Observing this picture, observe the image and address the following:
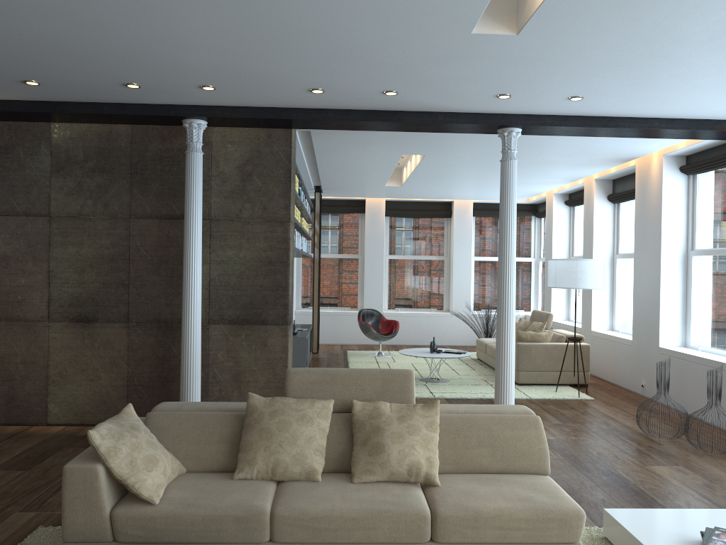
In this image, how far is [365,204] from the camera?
1307 cm

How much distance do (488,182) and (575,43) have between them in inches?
245

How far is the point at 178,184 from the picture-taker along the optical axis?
6.06m

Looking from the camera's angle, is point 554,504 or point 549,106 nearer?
point 554,504

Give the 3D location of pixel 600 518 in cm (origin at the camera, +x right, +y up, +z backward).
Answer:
(151, -156, -399)

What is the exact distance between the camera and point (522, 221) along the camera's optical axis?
13.4 m

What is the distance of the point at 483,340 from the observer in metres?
10.7

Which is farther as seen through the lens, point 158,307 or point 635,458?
point 158,307

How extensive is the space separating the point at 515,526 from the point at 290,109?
400 cm

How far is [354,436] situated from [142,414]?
324 cm

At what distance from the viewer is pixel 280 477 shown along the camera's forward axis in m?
3.43

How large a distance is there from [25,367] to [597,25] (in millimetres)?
5668

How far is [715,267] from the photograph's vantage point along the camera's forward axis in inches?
279

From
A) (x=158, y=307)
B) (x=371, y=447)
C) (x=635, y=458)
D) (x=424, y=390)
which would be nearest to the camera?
(x=371, y=447)

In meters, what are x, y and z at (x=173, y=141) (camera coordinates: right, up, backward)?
(-1.83, 1.26, -6.05)

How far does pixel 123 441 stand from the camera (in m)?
3.17

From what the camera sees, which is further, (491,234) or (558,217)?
(491,234)

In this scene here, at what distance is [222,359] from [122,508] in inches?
120

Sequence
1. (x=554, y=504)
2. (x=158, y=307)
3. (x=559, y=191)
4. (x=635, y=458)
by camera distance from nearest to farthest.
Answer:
(x=554, y=504)
(x=635, y=458)
(x=158, y=307)
(x=559, y=191)

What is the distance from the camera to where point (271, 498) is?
323 cm

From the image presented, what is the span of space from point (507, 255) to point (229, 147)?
2853 millimetres

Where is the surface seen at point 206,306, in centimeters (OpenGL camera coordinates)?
(-151, -33, -608)

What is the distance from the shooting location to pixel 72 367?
19.8 ft
